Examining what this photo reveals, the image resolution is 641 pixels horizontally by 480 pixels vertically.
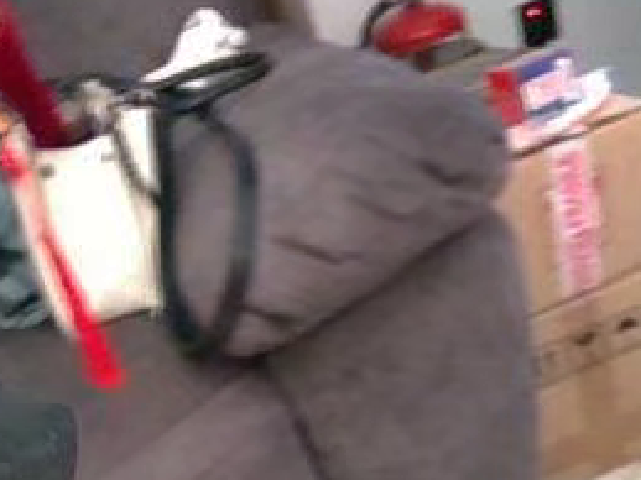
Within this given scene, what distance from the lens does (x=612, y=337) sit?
1100 mm

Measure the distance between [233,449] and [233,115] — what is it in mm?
294

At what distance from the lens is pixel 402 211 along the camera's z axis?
74.0cm

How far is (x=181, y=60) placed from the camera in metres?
1.13

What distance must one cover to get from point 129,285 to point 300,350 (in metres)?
0.18

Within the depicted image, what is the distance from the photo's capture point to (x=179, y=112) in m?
0.93

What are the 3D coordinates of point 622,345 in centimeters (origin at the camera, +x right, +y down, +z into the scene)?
(33.6, 11.8, 110.4)

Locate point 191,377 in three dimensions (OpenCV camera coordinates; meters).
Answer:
(-0.103, 0.110, 0.788)

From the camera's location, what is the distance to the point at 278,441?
0.79 meters

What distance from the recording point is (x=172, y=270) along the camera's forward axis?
82.9cm

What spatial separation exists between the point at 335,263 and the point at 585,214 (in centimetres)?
41.6

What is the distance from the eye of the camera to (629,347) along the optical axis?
110.8 centimetres

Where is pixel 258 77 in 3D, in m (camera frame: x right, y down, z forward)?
(-0.059, -0.151, 0.965)

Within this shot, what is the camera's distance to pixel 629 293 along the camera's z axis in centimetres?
109.2

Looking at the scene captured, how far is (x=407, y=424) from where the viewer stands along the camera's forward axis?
82.9 cm

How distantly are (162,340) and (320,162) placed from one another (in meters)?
0.20
